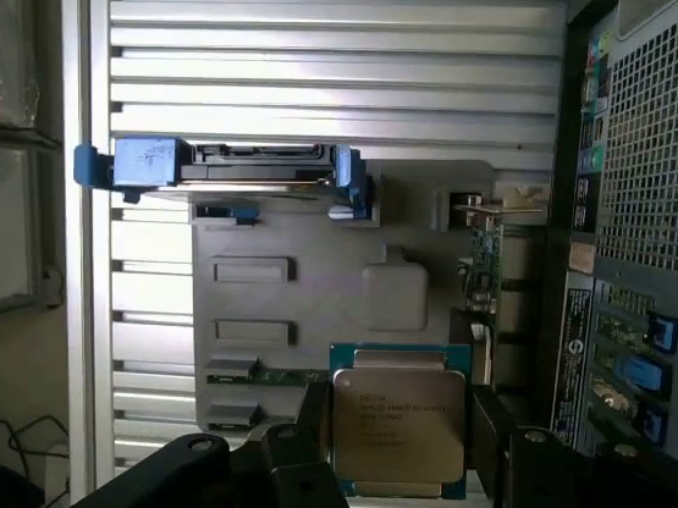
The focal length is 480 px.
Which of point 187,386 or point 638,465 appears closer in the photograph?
point 638,465

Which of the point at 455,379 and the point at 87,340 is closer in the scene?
the point at 455,379

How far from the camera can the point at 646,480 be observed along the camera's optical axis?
0.082 m

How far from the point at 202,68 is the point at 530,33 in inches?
9.27

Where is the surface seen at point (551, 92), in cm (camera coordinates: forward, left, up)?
(33.1, -14.9, 11.3)

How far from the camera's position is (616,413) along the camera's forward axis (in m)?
0.277

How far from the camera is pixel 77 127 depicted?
0.370 metres

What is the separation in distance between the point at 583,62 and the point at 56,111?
1243mm

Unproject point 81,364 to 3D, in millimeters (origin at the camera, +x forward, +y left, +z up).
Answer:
(382, 202, -87)

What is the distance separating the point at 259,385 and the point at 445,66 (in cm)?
25.9

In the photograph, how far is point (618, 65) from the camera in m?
0.261

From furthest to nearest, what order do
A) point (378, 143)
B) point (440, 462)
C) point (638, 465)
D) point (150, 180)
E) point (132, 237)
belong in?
point (132, 237) → point (378, 143) → point (150, 180) → point (440, 462) → point (638, 465)

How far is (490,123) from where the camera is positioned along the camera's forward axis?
33.8cm

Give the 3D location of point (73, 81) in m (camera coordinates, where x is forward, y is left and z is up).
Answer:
(0.367, 0.198, 0.129)

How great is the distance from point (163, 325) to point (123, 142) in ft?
0.681

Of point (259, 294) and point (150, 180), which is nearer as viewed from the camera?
point (150, 180)

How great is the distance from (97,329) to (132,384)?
5.1 cm

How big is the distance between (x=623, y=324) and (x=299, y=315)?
209mm

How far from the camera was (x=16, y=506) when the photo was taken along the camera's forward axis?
1.314 meters

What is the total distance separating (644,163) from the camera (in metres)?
0.227

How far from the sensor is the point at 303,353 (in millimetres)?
356

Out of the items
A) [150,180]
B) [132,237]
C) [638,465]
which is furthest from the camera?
[132,237]

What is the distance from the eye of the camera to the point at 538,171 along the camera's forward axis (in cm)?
33.7
